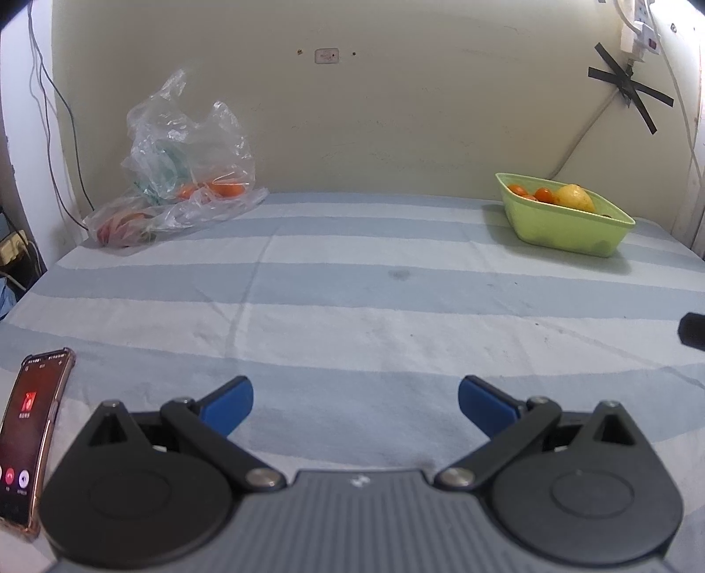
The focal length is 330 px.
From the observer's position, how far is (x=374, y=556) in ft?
0.132

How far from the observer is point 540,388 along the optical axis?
18.8cm

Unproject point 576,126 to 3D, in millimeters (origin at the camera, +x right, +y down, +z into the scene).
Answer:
(371, -302, 411)

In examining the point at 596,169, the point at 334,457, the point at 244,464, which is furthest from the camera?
the point at 596,169

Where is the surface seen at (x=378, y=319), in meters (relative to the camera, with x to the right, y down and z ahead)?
(0.014, 0.013, 0.248)

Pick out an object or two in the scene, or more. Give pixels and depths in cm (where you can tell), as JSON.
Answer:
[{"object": "phone", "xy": [29, 436]}, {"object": "striped sheet", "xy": [353, 317], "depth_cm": 25.0}, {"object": "green bowl", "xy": [569, 225], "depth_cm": 31.1}]

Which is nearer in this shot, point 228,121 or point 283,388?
point 283,388

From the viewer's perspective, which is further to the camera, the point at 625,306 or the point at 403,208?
the point at 403,208

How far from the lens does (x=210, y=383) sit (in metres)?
0.200

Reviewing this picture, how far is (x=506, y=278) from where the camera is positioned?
288mm

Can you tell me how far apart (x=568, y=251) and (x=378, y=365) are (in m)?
0.295

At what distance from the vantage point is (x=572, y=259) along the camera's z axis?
12.68 inches

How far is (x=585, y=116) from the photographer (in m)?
0.395

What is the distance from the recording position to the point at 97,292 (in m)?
0.287

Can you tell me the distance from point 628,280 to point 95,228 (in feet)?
2.407

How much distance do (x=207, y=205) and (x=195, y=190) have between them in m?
0.027

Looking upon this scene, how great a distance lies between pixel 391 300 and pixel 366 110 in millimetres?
336

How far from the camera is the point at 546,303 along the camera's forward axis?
0.257 meters
